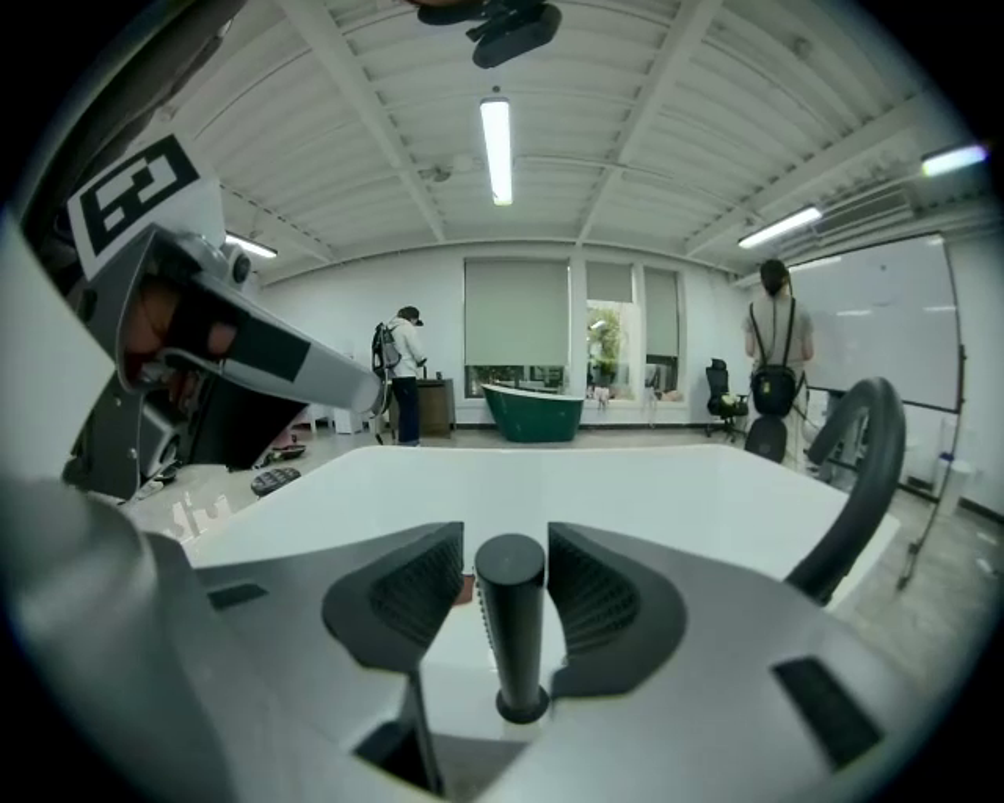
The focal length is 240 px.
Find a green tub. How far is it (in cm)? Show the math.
Position in the image: (537, 413)
Edges: (491, 411), (580, 424)
Span in the image = √((580 - 491)² + (424 - 411)²) = 90 px
Real span ≈ 105.8 cm
Distance = focal length × real span / span in the image = 240 × 105.8 / 90 = 282.1 cm
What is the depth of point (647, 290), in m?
3.092
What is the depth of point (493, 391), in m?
2.750
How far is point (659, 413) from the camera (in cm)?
321.5
